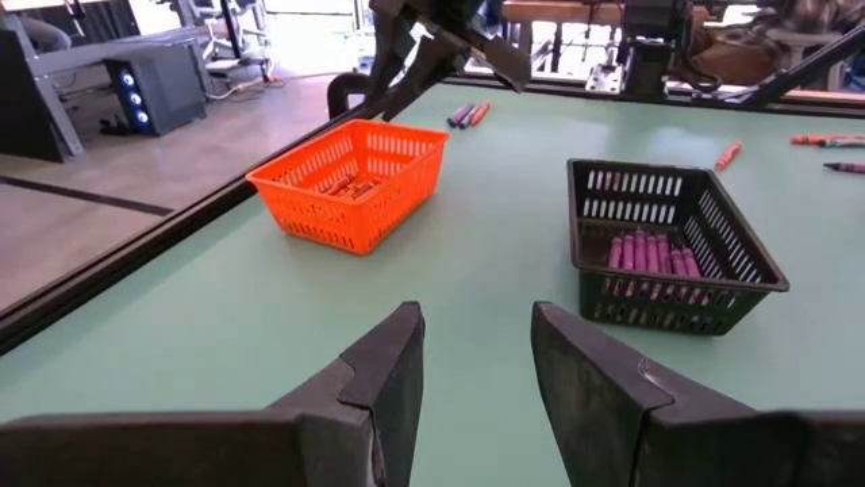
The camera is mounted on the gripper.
Q1. Pushing the pink-purple crayon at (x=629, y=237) from its left side in the image, would it travel toward the edge or the middle of the photo?
A1. the edge

Q2. Which way, left or right, should a helper shove the pink-purple crayon, as seen by the camera, so the gap between it and the gripper grows?
A2. right

